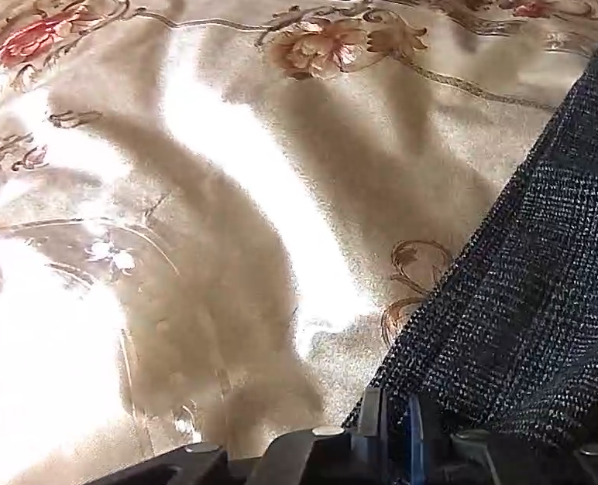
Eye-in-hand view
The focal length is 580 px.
Give a pixel on the bedspread, and its distance along the optical axis in cm. Write "null" for anything that's not in the picture.
145,104, 33.7 centimetres

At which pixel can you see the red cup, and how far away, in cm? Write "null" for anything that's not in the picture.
null

Does the surface at 247,397 sit beyond the 30 centimetres mark from the camera?
No.

